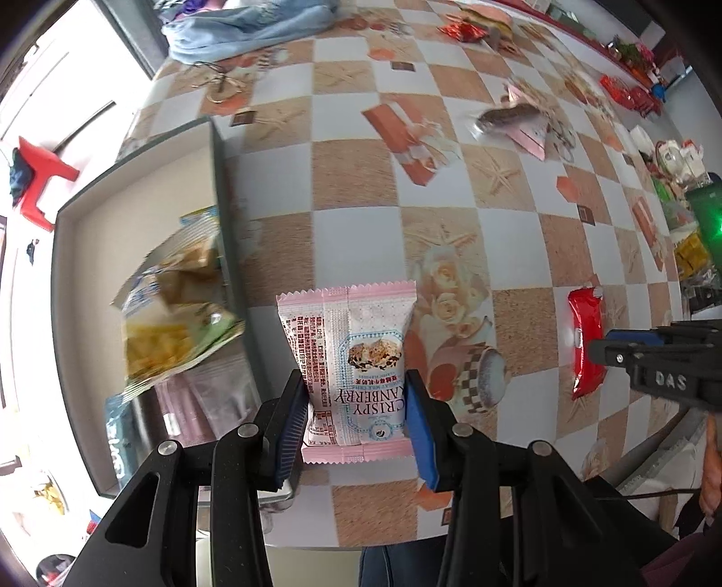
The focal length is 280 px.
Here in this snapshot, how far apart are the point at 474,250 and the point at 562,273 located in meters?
0.088

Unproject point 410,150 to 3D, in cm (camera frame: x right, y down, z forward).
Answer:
(4.2, -12.3, 19.1)

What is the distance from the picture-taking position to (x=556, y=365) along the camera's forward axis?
0.174m

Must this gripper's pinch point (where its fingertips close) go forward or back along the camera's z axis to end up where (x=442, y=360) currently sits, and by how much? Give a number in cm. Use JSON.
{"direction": "forward", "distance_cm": 4.3}

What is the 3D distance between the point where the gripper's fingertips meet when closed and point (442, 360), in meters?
0.071

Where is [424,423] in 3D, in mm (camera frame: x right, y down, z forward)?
(21, 36, 80)

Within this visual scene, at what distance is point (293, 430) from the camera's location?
85mm

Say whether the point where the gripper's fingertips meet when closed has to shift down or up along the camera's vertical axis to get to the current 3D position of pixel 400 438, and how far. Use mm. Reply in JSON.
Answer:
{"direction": "down", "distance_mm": 23}

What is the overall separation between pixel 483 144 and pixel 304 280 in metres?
0.191

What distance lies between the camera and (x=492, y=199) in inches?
7.39

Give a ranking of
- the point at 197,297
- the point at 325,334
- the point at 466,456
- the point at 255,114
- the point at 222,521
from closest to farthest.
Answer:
the point at 222,521 < the point at 466,456 < the point at 325,334 < the point at 197,297 < the point at 255,114

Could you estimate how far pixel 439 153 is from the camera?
0.191 metres

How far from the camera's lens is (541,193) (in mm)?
190

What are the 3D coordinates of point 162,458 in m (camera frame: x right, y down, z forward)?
(-0.055, 0.043, 0.056)

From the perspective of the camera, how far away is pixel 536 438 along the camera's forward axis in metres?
0.168

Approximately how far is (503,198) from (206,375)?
0.250 meters

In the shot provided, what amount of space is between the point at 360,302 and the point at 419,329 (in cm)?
7.6

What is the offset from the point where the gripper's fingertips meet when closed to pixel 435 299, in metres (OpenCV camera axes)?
(0.052, -0.040, 0.048)

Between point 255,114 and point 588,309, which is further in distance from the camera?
point 255,114

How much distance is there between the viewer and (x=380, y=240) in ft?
0.596

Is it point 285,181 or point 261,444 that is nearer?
point 261,444

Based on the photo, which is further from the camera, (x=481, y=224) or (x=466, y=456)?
(x=481, y=224)

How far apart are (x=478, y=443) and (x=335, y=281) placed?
13.3 centimetres

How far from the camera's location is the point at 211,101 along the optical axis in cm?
19.6

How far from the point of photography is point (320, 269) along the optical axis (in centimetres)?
17.9

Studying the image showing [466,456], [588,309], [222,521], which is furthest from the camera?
[588,309]

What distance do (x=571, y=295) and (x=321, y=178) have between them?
0.218 m
